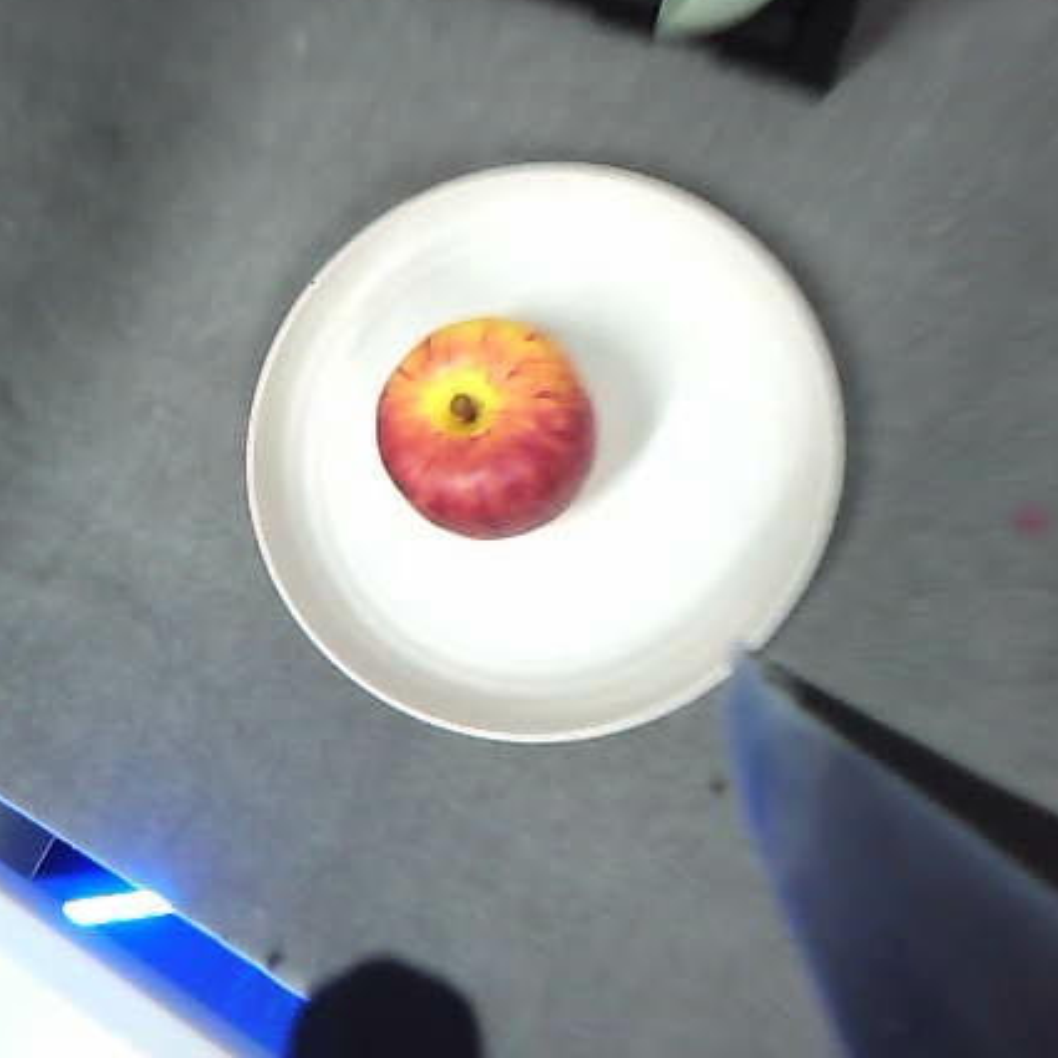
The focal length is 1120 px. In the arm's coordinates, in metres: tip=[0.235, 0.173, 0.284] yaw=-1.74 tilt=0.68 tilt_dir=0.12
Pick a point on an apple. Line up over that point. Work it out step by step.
Apple: at (486, 416)
Going straight down, the gripper lands at: (531, 739)
Error right in the picture ≈ -0.007 m
Error up in the picture ≈ 0.097 m
Picture right, in the arm's axes = (cos(yaw), sin(yaw)) = (cos(-1.74), sin(-1.74)) = (-0.168, -0.986)
Picture up, in the arm's axes = (-sin(yaw), cos(yaw)) = (0.986, -0.168)
Move = error right × picture right + error up × picture up = -0.007 × (-0.168, -0.986) + 0.097 × (0.986, -0.168) = (0.097, -0.009) m
New position = tip + move = (0.235, 0.173) + (0.097, -0.009) = (0.332, 0.164) m
Length of the move = √(0.097² + (-0.009)²) = 0.097 m
Lined up before moving (within 0.02 m)? 0.097 ≥ 0.02, so no
